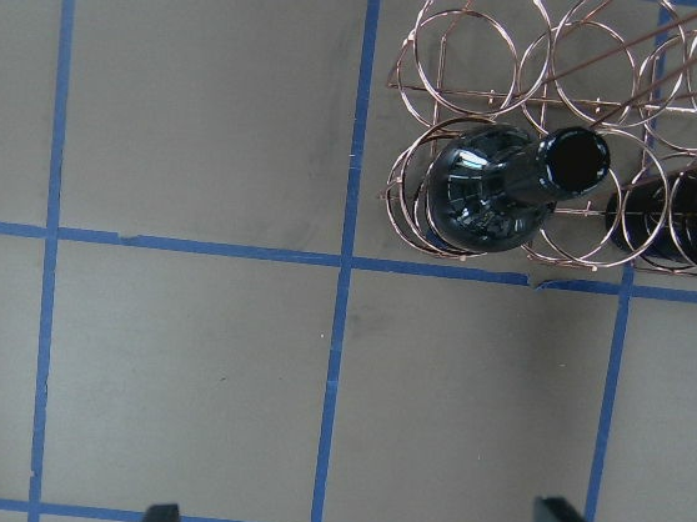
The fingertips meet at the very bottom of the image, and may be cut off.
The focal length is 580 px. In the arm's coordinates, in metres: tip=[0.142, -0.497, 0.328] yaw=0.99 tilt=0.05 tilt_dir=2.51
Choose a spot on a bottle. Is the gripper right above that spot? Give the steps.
Bottle: pixel (497, 180)
Where the gripper would land: (324, 350)
Offset right in the picture ≈ 0.081 m
Offset up in the picture ≈ 0.110 m
Picture right, in the arm's axes = (cos(yaw), sin(yaw)) = (cos(0.99), sin(0.99)) = (0.549, 0.836)
Picture up, in the arm's axes = (-sin(yaw), cos(yaw)) = (-0.836, 0.549)
Move = offset right · picture right + offset up · picture up = 0.081 · (0.549, 0.836) + 0.110 · (-0.836, 0.549) = (-0.047, 0.128) m
Goal = tip + move = (0.142, -0.497) + (-0.047, 0.128) = (0.095, -0.369) m
Length of the move = √((-0.047)² + 0.128²) = 0.136 m
Lined up (within 0.02 m)? 0.136 ≥ 0.02, so no
